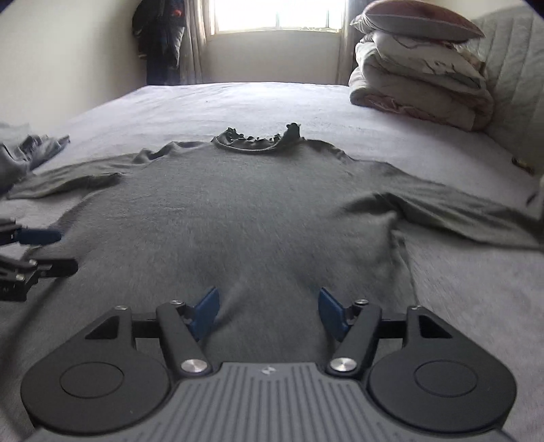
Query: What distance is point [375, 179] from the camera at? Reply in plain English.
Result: That's 0.293 m.
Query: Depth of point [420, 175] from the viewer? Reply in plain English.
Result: 0.310 m or so.
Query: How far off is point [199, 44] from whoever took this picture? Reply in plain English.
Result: About 1.965 m.
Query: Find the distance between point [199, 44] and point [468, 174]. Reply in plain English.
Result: I get 2.630 m.
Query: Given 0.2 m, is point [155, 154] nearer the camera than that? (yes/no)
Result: no
